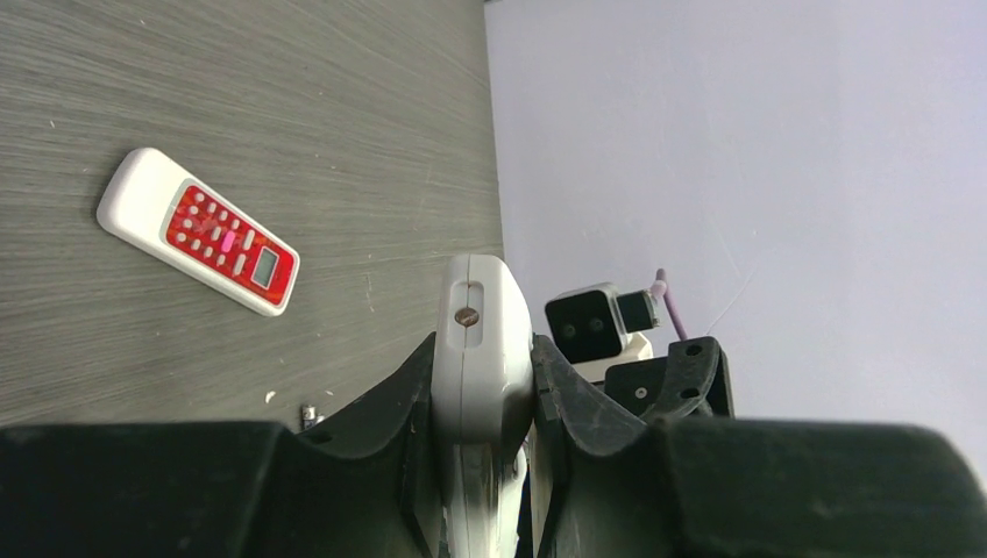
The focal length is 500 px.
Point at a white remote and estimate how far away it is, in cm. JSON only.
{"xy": [162, 209], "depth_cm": 28.7}
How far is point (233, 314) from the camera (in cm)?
34.4
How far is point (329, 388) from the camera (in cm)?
42.9
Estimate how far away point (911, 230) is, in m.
0.662
